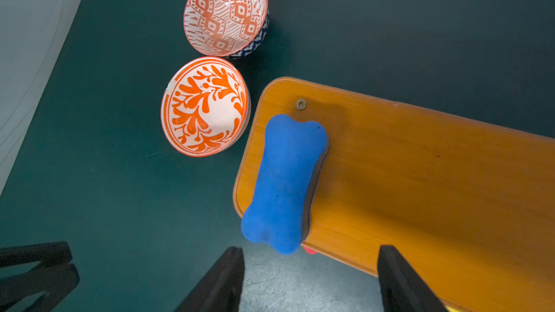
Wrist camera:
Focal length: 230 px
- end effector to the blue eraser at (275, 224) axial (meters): 0.031
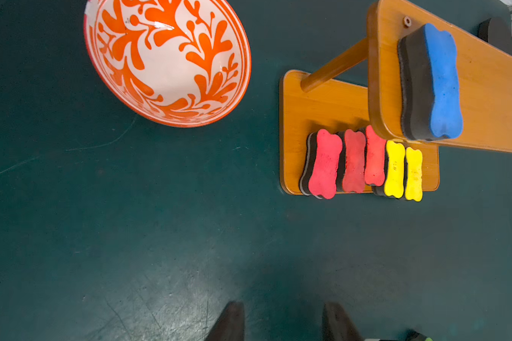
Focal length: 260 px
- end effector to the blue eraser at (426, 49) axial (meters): 0.118
